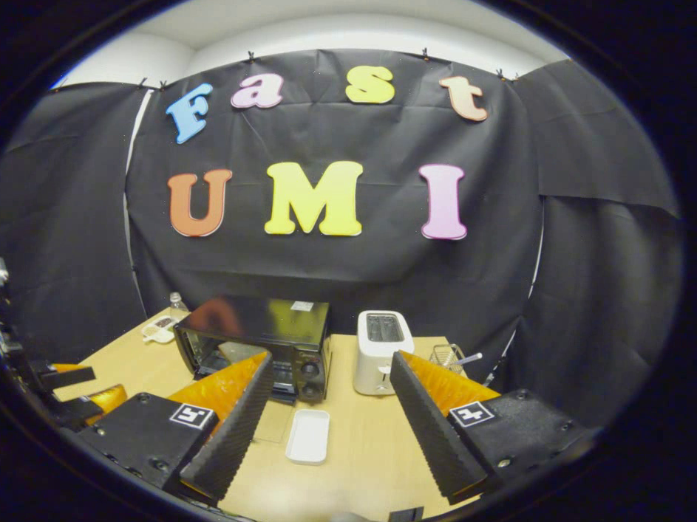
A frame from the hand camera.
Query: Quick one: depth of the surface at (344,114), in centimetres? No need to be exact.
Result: ~74 cm
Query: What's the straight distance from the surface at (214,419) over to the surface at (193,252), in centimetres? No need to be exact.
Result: ~99 cm
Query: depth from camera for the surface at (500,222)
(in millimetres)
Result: ~750 mm
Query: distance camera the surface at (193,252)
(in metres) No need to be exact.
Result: ~0.84 m
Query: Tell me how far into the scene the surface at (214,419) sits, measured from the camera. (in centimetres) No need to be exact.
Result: ~6 cm
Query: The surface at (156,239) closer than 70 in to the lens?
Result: yes
